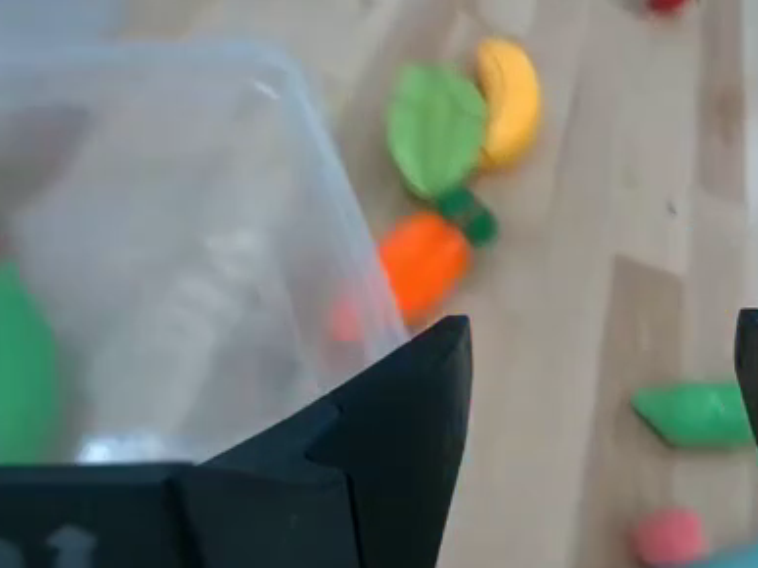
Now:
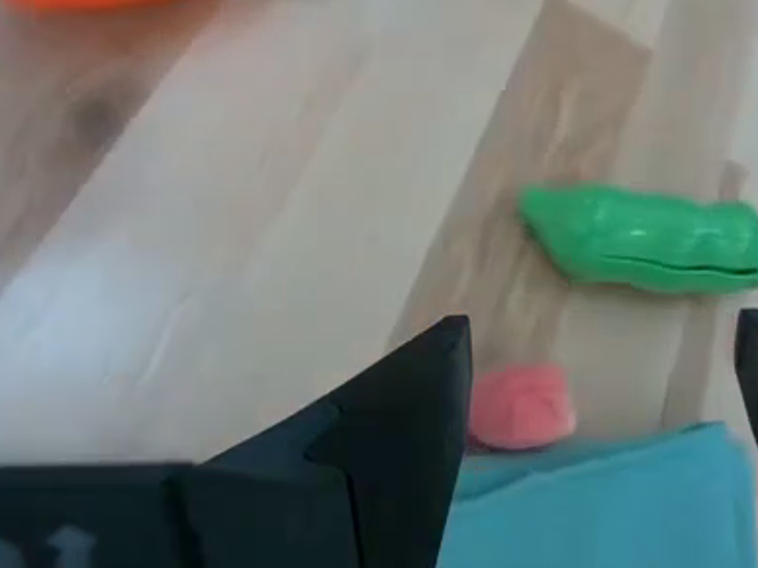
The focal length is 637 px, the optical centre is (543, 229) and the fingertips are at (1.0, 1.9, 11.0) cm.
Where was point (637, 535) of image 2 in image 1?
out of view
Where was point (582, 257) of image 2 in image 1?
[682, 432]
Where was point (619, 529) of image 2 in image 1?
out of view
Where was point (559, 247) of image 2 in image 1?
[666, 428]
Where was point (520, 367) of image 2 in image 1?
[659, 511]
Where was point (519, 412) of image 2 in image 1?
[664, 541]
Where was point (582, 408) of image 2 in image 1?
[702, 536]
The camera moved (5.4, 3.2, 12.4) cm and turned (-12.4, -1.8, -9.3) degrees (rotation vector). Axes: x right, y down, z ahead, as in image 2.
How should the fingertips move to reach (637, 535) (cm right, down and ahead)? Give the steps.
In image 1: out of view, so can't triangulate
Depth ≈ 17.4 cm
Right of the camera = (x − centre x) × depth / focal length = (637 − 543) × 17.4 / 637 = 2.6 cm
Down from the camera = (y − centre y) × depth / focal length = (535 − 229) × 17.4 / 637 = 8.4 cm
From the fingertips = (right, down, depth) − fingertips = (2.6, 8.4, 17.4) − (1.0, 1.9, 11.0) = (1.6, 6.5, 6.4) cm
Would the fingertips close on that exact spot? no
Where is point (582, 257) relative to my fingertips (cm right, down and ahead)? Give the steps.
In image 1: (682, 432)
Lens distortion: small
Without the rotation = (682, 432) rotated by (12.4, 1.8, 9.3) degrees = (674, 309)
Shift in x = 674 − 582 = 92 px
Pixels from centre = 674 − 543 = 131 px
Depth = (focal length × move right − pixels from centre × move ahead) / shift = (637 × 5.4 − 131 × 12.4) / 92 = (3439.8 − 1624.4) / 92 = 1815.4 / 92 = 19.7 cm
Right of the camera = (x − centre x) × depth / focal length = (582 − 543) × 19.7 / 637 = 1.2 cm
Down from the camera = (y − centre y) × depth / focal length = (257 − 229) × 19.7 / 637 = 0.9 cm
From the fingertips = (right, down, depth) − fingertips = (1.2, 0.9, 19.7) − (1.0, 1.9, 11.0) = (0.2, -1.0, 8.7) cm
Would the fingertips close on that exact spot? no
